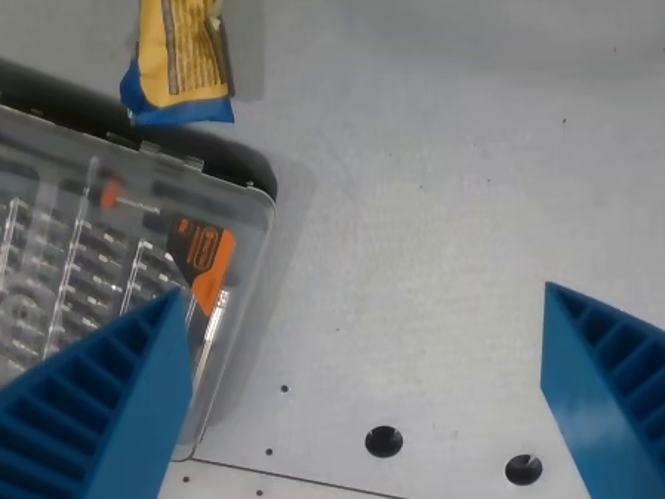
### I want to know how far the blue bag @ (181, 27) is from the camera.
32.4 centimetres

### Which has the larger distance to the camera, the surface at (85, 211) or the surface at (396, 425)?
the surface at (396, 425)

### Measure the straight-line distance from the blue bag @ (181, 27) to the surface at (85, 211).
8.7 centimetres

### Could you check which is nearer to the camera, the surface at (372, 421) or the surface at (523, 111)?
the surface at (523, 111)

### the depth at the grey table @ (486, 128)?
36.6 centimetres

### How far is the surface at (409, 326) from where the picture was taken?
40.1 centimetres

